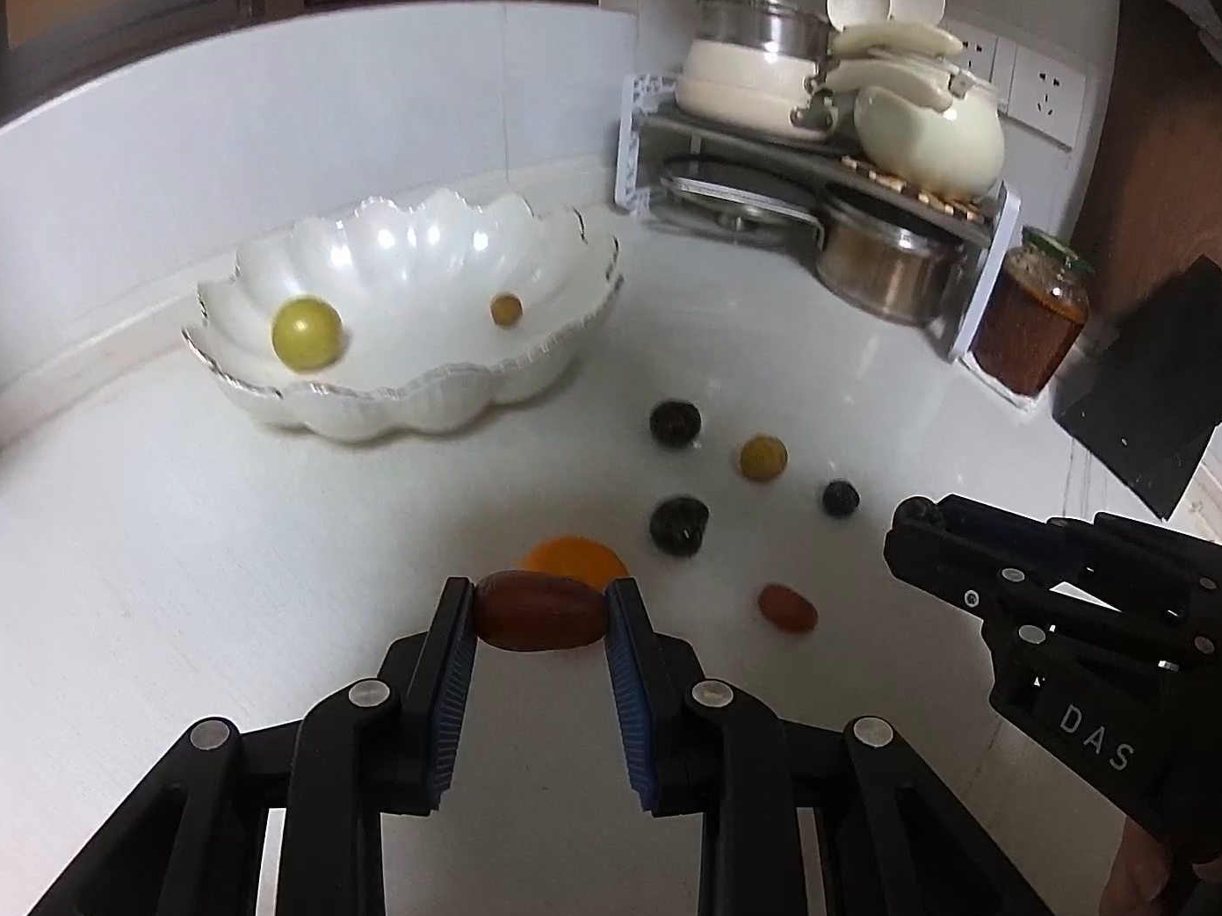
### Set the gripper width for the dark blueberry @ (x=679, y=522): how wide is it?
2.6 cm

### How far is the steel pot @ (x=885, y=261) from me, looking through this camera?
39.2 cm

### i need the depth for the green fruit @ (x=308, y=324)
31.4 cm

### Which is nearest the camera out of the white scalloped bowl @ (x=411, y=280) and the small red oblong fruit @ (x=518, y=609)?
the small red oblong fruit

